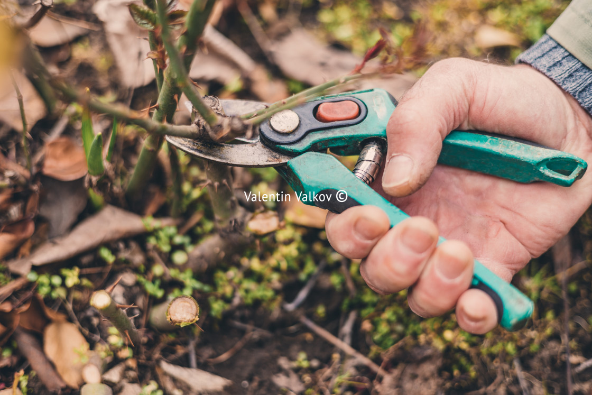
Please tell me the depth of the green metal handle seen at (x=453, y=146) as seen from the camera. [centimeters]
23.9
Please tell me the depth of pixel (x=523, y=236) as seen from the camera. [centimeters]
26.2
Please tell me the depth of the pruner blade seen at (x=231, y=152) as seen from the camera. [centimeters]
21.5
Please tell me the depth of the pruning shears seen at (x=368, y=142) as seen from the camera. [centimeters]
23.5
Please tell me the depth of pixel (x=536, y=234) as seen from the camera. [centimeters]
26.2
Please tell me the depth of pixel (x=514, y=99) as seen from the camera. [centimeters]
25.6
